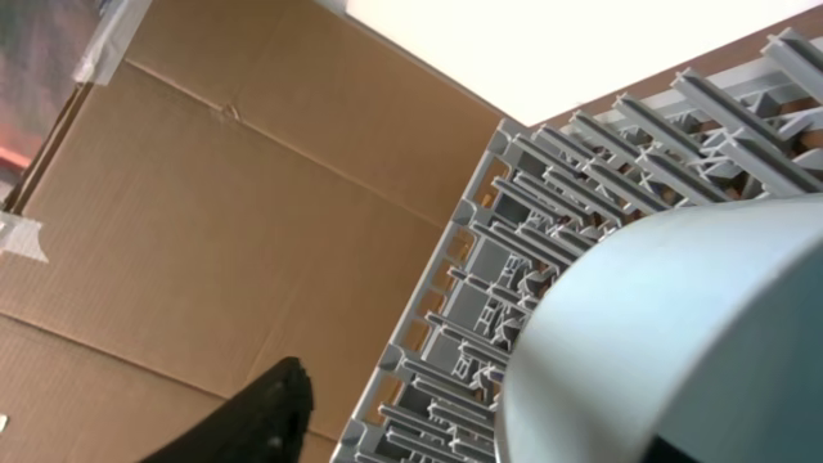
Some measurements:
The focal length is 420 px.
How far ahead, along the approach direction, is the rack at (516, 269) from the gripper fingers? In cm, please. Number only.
33.9
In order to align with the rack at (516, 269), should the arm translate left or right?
right
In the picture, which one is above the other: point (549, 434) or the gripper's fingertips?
the gripper's fingertips
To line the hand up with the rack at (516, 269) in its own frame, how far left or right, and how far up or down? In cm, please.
right 11.5 and down 17.5
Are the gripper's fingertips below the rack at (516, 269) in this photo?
yes
